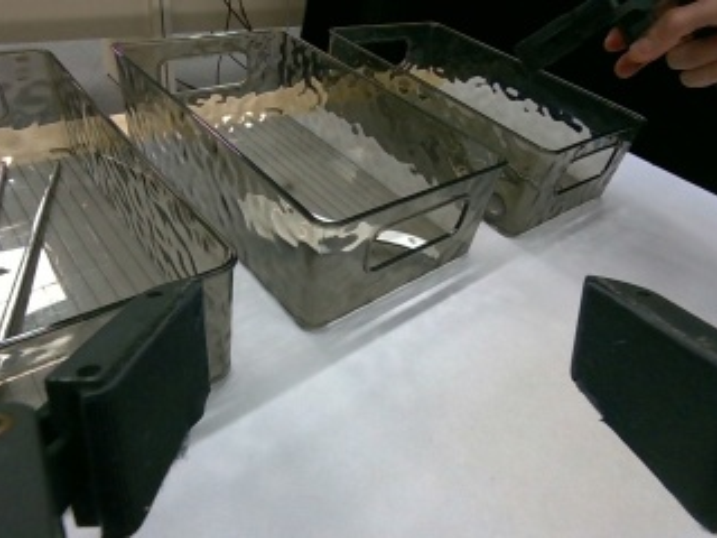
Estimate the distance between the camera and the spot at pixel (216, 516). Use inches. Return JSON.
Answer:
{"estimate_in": 7.7}
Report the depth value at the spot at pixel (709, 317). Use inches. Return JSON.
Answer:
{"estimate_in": 13.7}
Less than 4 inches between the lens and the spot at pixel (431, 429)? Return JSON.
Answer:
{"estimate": false}
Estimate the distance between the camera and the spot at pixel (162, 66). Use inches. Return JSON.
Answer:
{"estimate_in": 15.3}
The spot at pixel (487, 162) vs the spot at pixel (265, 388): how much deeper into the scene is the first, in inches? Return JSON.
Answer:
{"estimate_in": 3.0}
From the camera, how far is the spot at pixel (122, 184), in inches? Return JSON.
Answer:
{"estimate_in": 11.5}
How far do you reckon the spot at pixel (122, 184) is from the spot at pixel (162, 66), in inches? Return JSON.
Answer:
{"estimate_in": 5.8}
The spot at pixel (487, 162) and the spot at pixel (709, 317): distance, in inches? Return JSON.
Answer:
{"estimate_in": 7.8}
